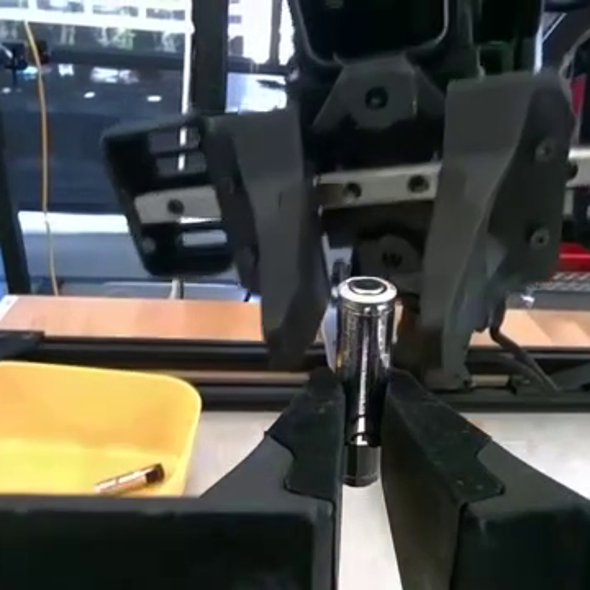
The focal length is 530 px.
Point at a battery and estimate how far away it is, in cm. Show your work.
Pixel: (364, 292)
Edge pixels: (358, 486), (367, 278)
Span in the image = √((367 - 358)² + (486 - 278)²) = 208 px
Real span ≈ 3.8 cm
Depth = focal length · real span / span in the image = 530 · 3.8 / 208 = 9.7 cm
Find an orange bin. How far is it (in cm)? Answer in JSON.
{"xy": [25, 428], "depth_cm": 33.1}
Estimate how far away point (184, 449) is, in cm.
28.7
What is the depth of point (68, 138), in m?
2.450
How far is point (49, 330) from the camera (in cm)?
44.8
